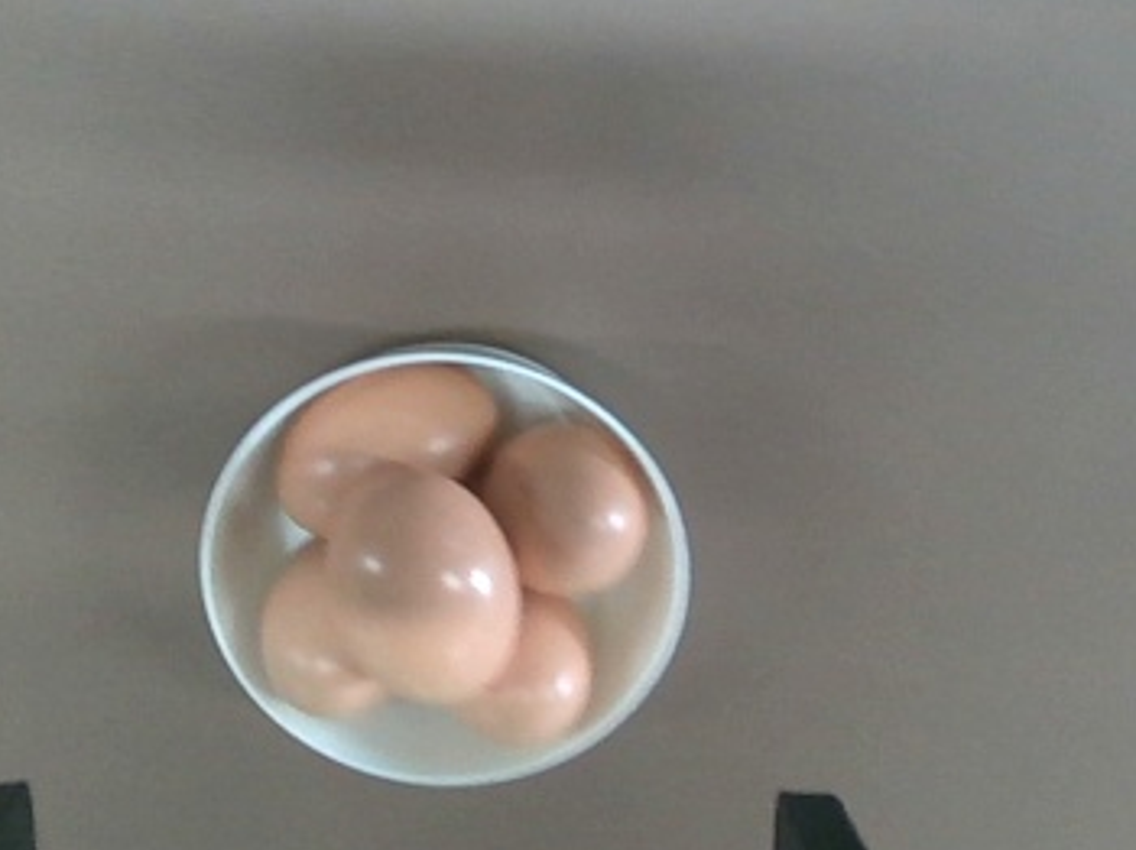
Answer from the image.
Input: Is the bowl at (404, 741) too wide for gripper fingers that max out at 0.25 m?
Output: nope
Input: The bowl at (404, 741) stays where it is. Does the topmost egg need to move up or down in the image to get there?
Output: down
